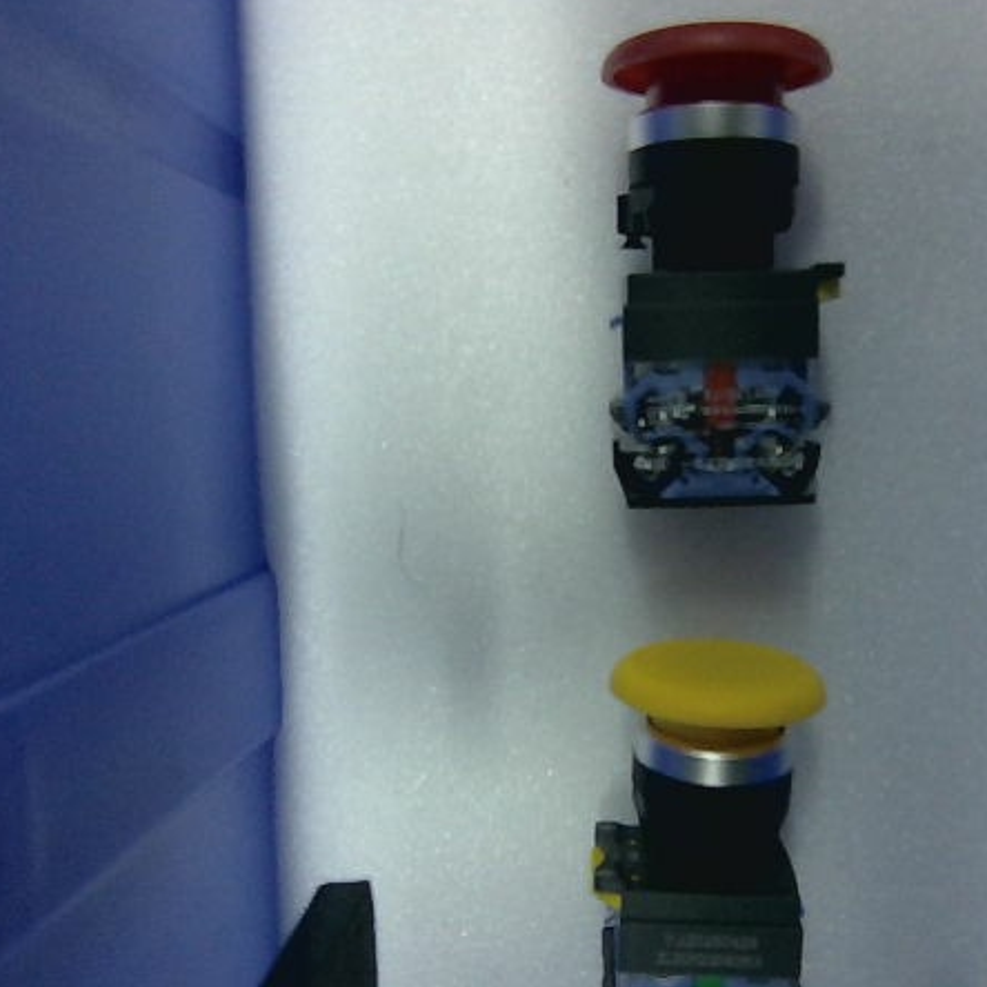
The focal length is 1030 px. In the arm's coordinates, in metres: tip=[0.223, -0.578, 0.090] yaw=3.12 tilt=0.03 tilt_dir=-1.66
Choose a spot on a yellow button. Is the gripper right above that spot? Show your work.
Yellow button: pixel (719, 683)
Spot straight below the gripper: (689, 836)
Gap right in the picture: about 0.006 m
Gap up in the picture: about 0.027 m
Picture right, in the arm's axes = (cos(yaw), sin(yaw)) = (cos(3.12), sin(3.12)) = (-1.000, 0.022)
Picture up, in the arm's axes = (-sin(yaw), cos(yaw)) = (-0.022, -1.000)
Move = gap right * picture right + gap up * picture up = 0.006 * (-1.000, 0.022) + 0.027 * (-0.022, -1.000) = (-0.007, -0.027) m
New position = tip + move = (0.223, -0.578) + (-0.007, -0.027) = (0.216, -0.605) m
Length of the move = sqrt((-0.007)^2 + (-0.027)^2) = 0.028 m
Lined up (within 0.02 m)? 0.028 >= 0.02, so no
